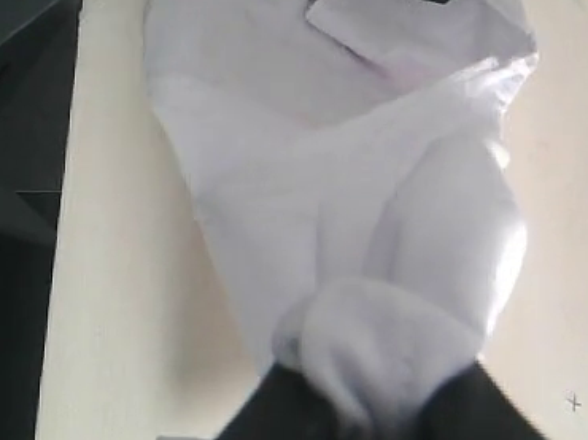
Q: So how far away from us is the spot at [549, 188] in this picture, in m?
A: 0.528 m from the camera.
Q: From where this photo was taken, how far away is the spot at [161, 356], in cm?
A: Its depth is about 47.1 cm.
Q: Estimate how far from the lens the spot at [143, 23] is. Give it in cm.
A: About 51.5 cm from the camera.
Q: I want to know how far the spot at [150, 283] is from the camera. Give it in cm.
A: 48.0 cm or so.
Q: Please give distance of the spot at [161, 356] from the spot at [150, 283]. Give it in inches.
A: Looks like 1.7 in.
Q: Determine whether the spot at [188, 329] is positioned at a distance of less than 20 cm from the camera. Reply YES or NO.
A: NO
